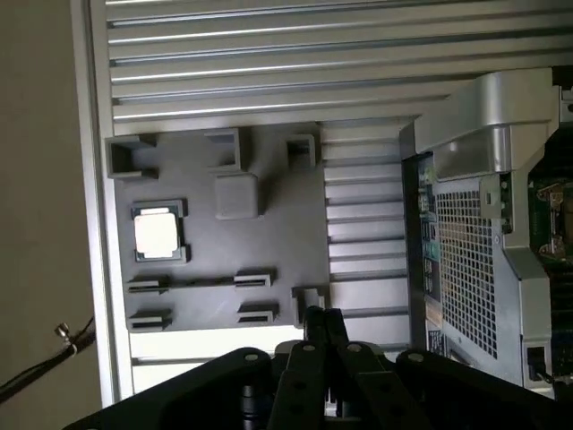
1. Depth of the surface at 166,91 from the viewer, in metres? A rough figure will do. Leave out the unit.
0.36
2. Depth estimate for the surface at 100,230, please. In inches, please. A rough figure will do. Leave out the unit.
14
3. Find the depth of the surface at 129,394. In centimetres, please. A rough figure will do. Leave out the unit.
37
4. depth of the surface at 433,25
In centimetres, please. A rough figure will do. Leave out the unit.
36
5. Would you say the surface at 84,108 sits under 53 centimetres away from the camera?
Yes
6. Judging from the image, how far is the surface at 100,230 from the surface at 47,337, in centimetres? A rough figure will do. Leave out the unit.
110
